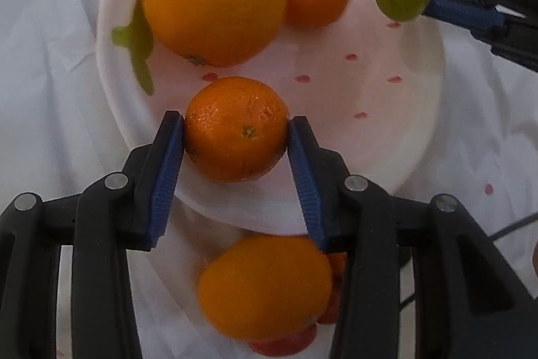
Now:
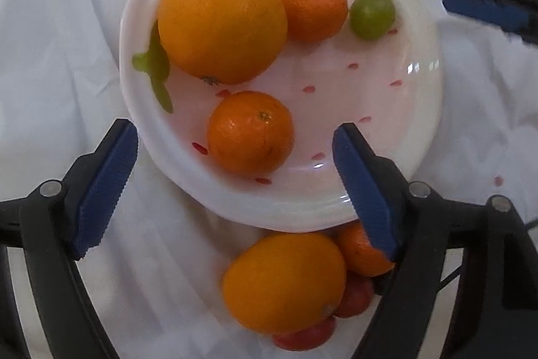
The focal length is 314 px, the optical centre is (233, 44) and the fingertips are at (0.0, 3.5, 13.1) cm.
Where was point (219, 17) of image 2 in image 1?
out of view
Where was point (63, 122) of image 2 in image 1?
[34, 99]
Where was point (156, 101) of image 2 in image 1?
[135, 81]
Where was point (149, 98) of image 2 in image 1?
[128, 77]
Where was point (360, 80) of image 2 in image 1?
[358, 73]
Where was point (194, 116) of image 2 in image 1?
[175, 100]
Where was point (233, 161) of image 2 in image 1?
[215, 153]
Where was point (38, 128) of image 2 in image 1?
[5, 104]
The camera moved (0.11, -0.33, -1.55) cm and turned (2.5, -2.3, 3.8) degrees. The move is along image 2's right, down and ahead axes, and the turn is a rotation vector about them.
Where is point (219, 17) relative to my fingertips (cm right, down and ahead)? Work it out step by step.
In image 1: out of view, so can't triangulate
Estimated depth ≈ 13.3 cm
Right of the camera = (x − centre x) × depth / focal length = (219 − 233) × 13.3 / 314 = -0.6 cm
Down from the camera = (y − centre y) × depth / focal length = (17 − 44) × 13.3 / 314 = -1.1 cm
Offset = (right, down, depth) − fingertips = (-0.6, -1.1, 13.3) − (0.0, 3.5, 13.1) = (-0.6, -4.6, 0.2) cm
Would closing now pinch that exact spot? no
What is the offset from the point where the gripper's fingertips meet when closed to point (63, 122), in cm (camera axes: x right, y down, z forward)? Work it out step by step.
In image 1: (34, 99)
Lens distortion: too large to triangulate
Estimated depth ≈ 14.0 cm
Right of the camera ≈ -8.7 cm
Down from the camera ≈ 4.0 cm
Offset = (right, down, depth) − fingertips = (-8.7, 4.0, 14.0) − (0.0, 3.5, 13.1) = (-8.7, 0.5, 0.9) cm
Would closing now pinch that exact spot? no
